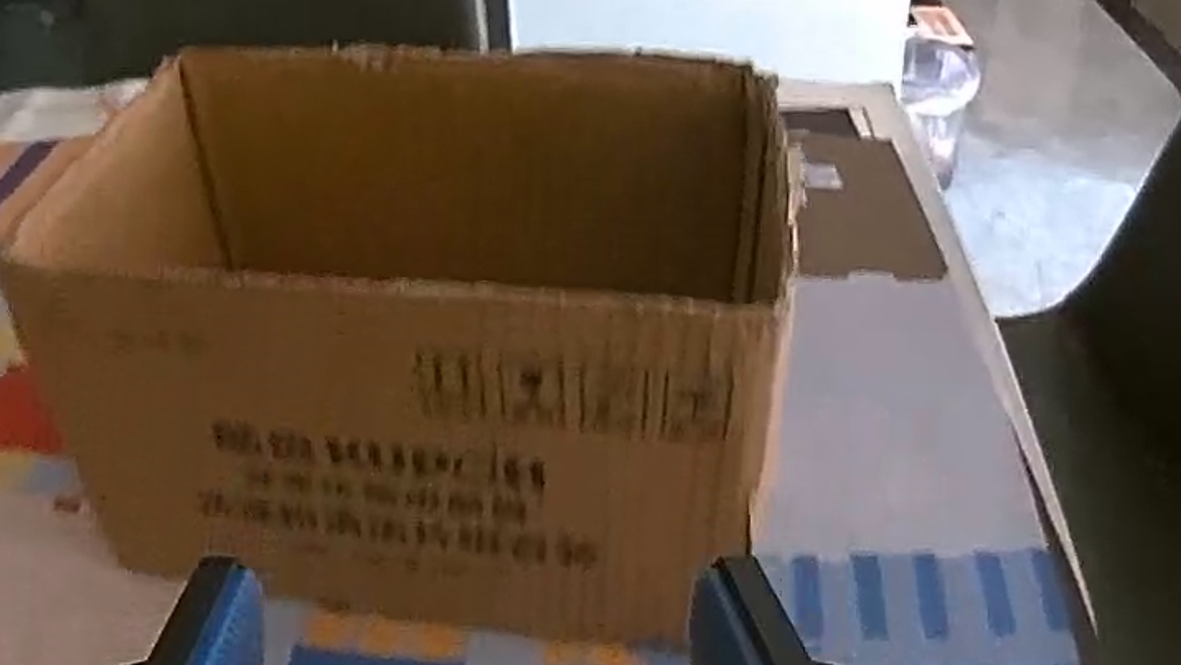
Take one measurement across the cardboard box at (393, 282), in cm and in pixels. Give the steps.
Actual size ≈ 20.3 cm
Opposite edges: (381, 612), (402, 52)
Size in pixels = sqrt((402 - 381)^2 + (612 - 52)^2) = 560 px
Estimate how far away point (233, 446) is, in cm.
30.2
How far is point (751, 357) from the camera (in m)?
0.240
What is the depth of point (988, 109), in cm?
224.6
